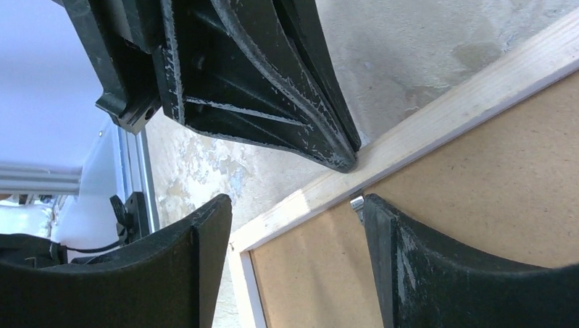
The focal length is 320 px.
Question: Compute the depth of the point at 547,205 in camera coordinates. (in cm) A rough figure will do.
Answer: About 10 centimetres from the camera.

Question: How far is the point at 423,244 from where the picture was taken? (in cm) A rough figure will do.
Answer: Its depth is about 8 centimetres.

Question: I need to know which of the point at 575,16 and the point at 266,266 is farther from the camera.
Answer: The point at 266,266 is further away.

Question: Work out how far the point at 440,145 is from the camera's viewpoint. (in cm) A rough figure will do.
Answer: 13 centimetres from the camera.

Question: Can you tell how far the point at 565,83 is from the camera? (in cm) A rough figure will do.
Answer: 10 centimetres or so.

Question: What distance is the point at 138,231 from the camera at? (in cm) A rough figure will do.
Answer: That's 36 centimetres.

